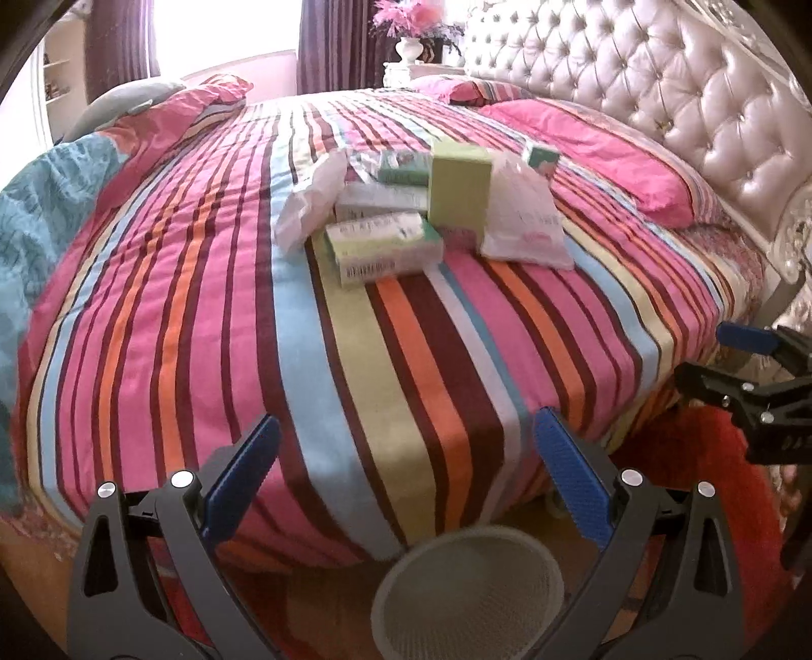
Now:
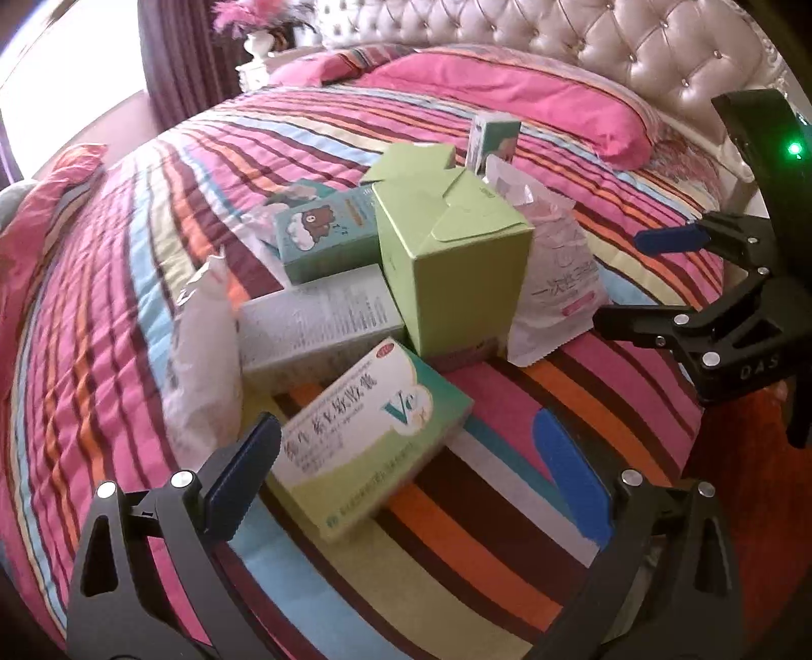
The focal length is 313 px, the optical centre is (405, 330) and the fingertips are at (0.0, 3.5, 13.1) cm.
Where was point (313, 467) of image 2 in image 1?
[350, 236]
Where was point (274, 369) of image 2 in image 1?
[351, 208]
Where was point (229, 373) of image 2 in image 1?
[327, 204]
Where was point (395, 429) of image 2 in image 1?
[399, 236]
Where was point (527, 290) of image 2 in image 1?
[494, 210]
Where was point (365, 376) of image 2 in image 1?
[395, 217]
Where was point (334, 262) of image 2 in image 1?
[404, 179]
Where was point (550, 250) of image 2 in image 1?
[516, 192]
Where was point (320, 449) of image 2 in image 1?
[357, 232]
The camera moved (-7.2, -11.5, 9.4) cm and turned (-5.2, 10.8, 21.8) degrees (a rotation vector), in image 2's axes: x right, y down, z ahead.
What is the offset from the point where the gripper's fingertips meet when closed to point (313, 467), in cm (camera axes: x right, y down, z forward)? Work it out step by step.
Match in image 1: (350, 236)
Lens distortion: too large to triangulate
Depth ≈ 11.1 cm
Right of the camera ≈ -3.6 cm
Down from the camera ≈ 5.4 cm
From the fingertips = (right, down, depth) − fingertips = (-3.6, 5.4, 11.1) − (0.0, 3.5, 13.1) = (-3.6, 1.9, -2.0) cm
Would closing now pinch that exact spot? maybe
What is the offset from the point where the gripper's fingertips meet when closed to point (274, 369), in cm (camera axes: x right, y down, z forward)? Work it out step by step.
Match in image 1: (351, 208)
Lens distortion: too large to triangulate
Depth ≈ 14.1 cm
Right of the camera ≈ -6.3 cm
Down from the camera ≈ 1.9 cm
From the fingertips = (right, down, depth) − fingertips = (-6.3, 1.9, 14.1) − (0.0, 3.5, 13.1) = (-6.3, -1.6, 1.0) cm
Would closing now pinch that exact spot? no
